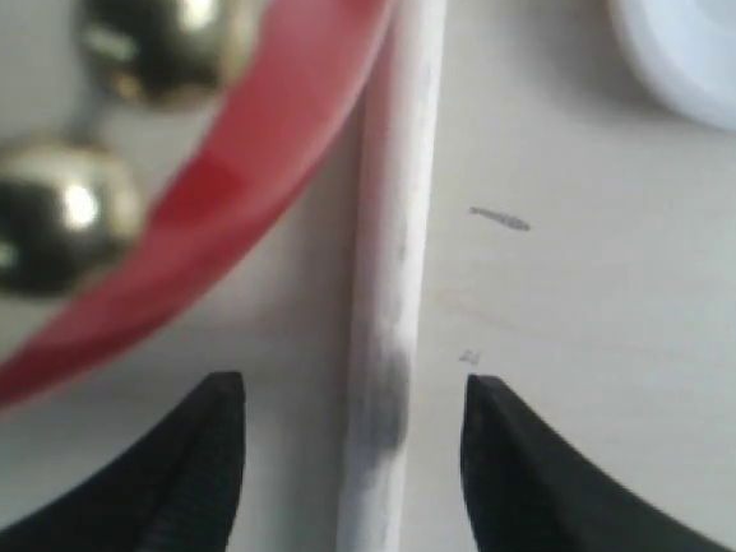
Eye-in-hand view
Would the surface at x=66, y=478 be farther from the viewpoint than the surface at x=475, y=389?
Yes
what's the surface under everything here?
pale, wood-like surface with a few dark marks
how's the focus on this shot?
soft and blurry overall
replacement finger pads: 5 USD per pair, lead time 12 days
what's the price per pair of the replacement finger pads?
5 USD
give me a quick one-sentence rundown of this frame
Close-up between two dark gripper fingers of a raised pale strip, with a curved red object and shiny gold balls on the left and part of a rounded white item at top right.
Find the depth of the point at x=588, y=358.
14.3 centimetres
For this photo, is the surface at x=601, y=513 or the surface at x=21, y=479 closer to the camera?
The surface at x=601, y=513
